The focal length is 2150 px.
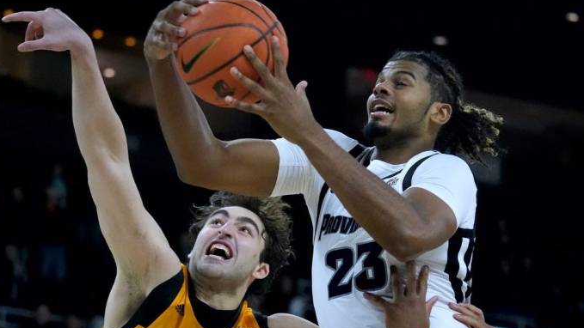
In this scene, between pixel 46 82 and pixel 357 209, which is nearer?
pixel 357 209

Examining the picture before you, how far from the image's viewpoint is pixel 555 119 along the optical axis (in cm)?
3732

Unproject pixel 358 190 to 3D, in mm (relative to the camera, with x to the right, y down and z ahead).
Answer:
(212, 84, 6891)

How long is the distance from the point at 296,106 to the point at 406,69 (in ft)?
5.65

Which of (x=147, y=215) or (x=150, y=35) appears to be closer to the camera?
(x=150, y=35)

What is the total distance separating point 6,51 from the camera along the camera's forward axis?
31.2 m

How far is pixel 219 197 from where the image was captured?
468 inches

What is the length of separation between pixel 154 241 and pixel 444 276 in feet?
8.27

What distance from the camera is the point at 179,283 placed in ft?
34.5

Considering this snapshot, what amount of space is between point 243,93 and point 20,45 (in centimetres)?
125

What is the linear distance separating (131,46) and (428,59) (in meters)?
24.7

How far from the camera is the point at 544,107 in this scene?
37.0 m

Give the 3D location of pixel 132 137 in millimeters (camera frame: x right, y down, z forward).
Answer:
(-2433, -399, 32746)

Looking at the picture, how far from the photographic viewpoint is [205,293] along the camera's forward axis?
10.8 m

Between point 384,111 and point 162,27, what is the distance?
128cm

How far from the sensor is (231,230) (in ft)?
36.3

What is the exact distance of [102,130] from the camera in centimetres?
965

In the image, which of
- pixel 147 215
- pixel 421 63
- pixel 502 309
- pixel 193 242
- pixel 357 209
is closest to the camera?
pixel 357 209

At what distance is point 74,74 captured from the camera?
9.43 metres

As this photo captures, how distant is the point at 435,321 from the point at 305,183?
0.93 m

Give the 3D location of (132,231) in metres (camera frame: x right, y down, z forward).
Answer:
(-0.73, 0.31, 9.92)

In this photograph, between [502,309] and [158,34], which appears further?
[502,309]

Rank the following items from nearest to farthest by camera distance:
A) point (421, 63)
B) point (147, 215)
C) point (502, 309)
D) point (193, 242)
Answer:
point (421, 63)
point (147, 215)
point (193, 242)
point (502, 309)
